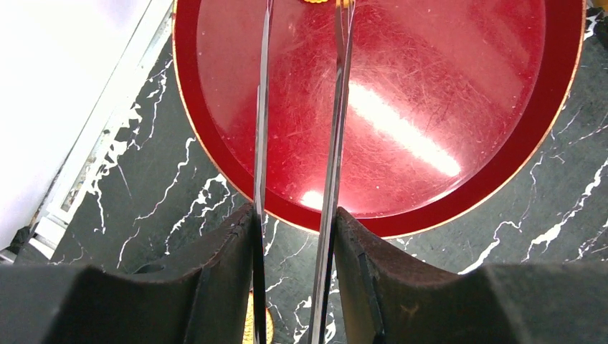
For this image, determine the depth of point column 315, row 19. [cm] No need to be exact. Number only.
25
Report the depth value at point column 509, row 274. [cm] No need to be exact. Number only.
3
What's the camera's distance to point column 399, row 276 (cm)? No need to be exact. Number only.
7
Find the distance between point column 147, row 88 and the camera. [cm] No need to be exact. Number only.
26
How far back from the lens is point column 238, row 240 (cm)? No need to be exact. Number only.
10
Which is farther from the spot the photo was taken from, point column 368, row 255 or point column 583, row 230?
point column 583, row 230
